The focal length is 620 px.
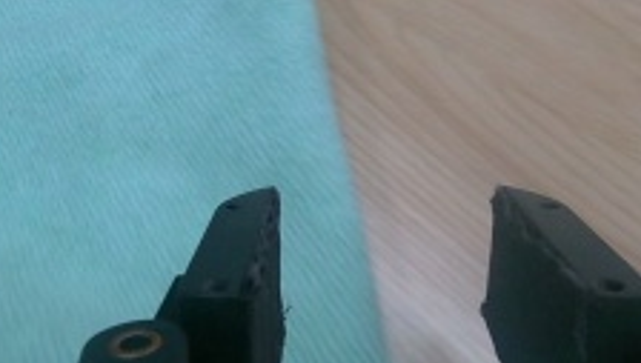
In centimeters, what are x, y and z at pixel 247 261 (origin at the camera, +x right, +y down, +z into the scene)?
(-0.9, 1.0, 8.0)

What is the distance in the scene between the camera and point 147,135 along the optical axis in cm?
17.9

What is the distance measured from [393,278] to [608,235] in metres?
0.055

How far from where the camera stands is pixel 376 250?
158mm

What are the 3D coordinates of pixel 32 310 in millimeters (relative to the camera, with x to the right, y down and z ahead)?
(-73, 33, 158)

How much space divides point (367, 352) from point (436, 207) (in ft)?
0.138

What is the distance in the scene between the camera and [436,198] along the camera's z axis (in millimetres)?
163

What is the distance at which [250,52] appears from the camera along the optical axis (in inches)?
7.47

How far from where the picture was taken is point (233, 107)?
181mm

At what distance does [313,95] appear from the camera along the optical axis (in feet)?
0.593

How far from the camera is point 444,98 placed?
177 millimetres

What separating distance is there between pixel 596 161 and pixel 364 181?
6.2cm

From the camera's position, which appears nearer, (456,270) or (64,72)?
(456,270)

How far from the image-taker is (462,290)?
0.151m

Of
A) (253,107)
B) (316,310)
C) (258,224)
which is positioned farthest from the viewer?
(253,107)

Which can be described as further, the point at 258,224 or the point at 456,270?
the point at 456,270

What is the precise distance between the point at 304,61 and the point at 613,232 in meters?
0.098

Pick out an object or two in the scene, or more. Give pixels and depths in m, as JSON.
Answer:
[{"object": "cloth", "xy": [18, 187], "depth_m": 0.175}]
